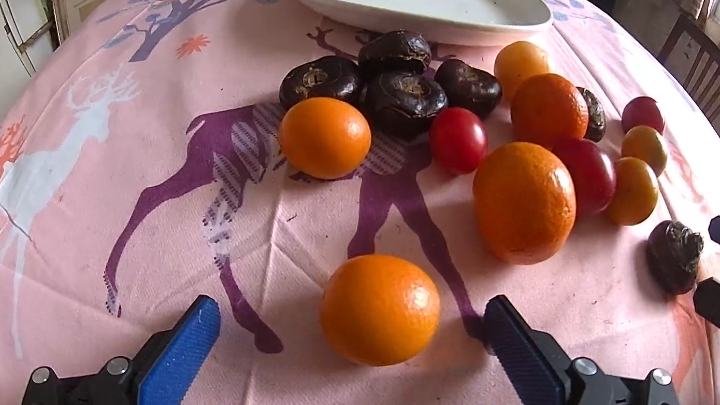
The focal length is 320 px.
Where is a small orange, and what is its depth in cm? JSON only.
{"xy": [379, 303], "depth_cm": 8.3}
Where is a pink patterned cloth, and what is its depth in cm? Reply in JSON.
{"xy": [135, 186], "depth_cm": 14.3}
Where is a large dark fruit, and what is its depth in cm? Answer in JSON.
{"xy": [469, 88], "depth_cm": 15.7}
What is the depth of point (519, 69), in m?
0.156
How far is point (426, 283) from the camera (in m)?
0.091
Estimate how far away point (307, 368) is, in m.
0.101
